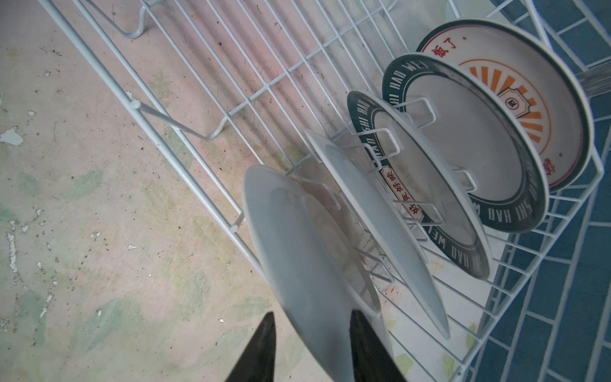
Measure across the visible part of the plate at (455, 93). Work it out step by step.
Real size ≈ 15.7 cm
Edges: (406, 54), (540, 222)
Apparent size = √((540 - 406)² + (222 - 54)²) = 215 px
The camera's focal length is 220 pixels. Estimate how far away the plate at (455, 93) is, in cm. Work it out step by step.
Distance from the camera = focal length × real size / apparent size = 220 × 15.7 / 215 = 16.1 cm
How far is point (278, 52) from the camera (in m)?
0.25
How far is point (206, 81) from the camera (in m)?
0.23
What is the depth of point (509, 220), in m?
0.18
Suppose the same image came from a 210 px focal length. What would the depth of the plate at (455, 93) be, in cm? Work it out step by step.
Distance from the camera = focal length × real size / apparent size = 210 × 15.7 / 215 = 15.3 cm
